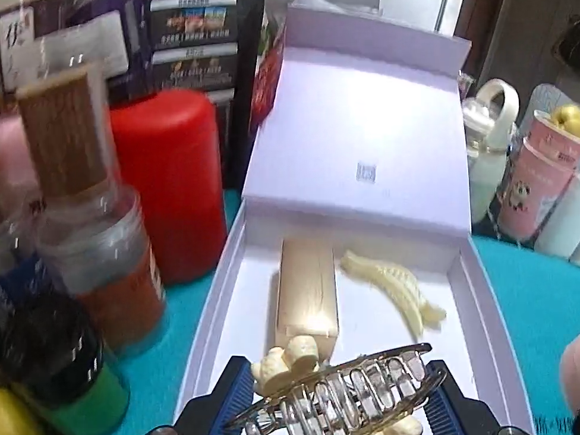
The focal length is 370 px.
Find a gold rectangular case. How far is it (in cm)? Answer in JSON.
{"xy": [308, 293], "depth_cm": 27.4}
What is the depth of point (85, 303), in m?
0.195
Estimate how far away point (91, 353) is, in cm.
17.5
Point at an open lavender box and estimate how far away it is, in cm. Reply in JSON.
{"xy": [483, 284], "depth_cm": 30.4}
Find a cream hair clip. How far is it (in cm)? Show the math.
Pixel: (394, 287)
Edges: (360, 256), (437, 328)
Span in the image = √((437 − 360)² + (328 − 256)²) = 105 px
Actual span ≈ 10.0 cm
Distance from the camera = focal length × actual span ÷ span in the image = 370 × 10.0 ÷ 105 = 35.2 cm
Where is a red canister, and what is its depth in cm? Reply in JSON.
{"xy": [169, 183], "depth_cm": 24.4}
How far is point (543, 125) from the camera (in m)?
0.375
